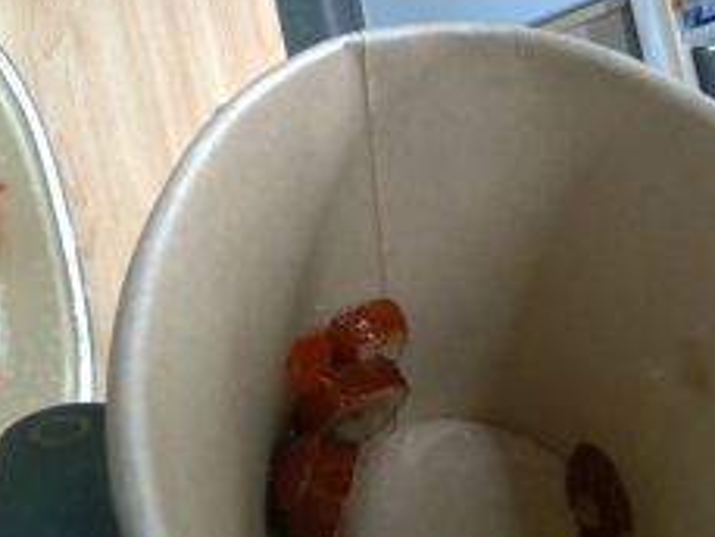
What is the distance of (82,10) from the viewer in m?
0.35

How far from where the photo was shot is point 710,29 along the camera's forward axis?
1.38 metres

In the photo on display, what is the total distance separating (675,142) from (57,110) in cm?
31.4

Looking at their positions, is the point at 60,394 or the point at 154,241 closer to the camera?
the point at 154,241

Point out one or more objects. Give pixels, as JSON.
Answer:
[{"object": "cup", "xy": [613, 270]}]

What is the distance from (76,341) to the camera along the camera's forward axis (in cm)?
17.8

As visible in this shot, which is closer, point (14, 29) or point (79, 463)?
point (79, 463)

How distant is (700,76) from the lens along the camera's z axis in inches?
56.63

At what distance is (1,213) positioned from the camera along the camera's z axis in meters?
0.18

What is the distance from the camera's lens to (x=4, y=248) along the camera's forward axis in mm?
184

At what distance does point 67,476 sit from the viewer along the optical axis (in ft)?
0.22

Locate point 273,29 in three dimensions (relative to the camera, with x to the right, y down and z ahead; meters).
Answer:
(-0.058, -0.168, 0.477)

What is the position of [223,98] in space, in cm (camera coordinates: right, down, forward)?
(-8.2, -10.5, 42.3)

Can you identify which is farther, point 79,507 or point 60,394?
point 60,394

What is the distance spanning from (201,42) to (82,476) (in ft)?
1.28

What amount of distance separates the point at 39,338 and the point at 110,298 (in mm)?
159

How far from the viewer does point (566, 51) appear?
0.281 ft
